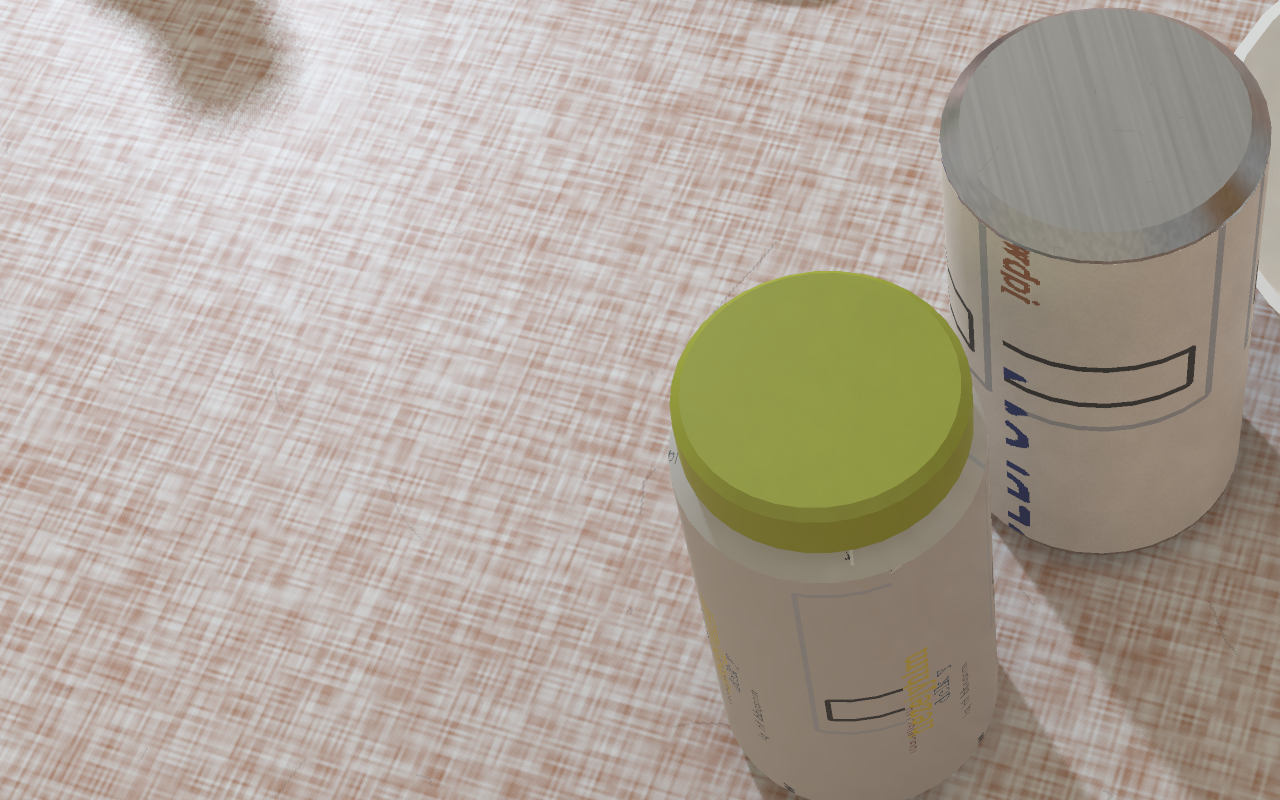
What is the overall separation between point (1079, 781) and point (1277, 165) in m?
0.17

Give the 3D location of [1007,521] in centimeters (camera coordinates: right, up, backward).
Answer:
(8.6, -2.8, -60.1)

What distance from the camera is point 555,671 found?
1.978ft

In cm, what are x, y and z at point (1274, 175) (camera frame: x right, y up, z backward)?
(15.5, 5.5, -62.9)

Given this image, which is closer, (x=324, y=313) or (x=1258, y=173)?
(x=1258, y=173)

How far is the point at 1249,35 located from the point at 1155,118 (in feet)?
0.41

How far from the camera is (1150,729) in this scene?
57.4cm

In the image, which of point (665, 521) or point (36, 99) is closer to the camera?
point (665, 521)

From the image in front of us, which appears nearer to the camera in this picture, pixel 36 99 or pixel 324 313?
pixel 324 313

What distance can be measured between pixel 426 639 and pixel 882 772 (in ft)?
0.40

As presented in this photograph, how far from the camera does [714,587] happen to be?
1.673ft

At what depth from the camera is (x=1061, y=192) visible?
508 millimetres

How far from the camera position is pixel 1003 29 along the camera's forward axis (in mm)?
693

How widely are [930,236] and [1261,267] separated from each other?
0.301 feet

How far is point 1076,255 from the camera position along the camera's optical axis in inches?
19.81

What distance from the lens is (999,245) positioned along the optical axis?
1.682 ft

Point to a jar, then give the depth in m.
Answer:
(839, 532), 0.474 m

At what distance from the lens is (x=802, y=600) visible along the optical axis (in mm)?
491
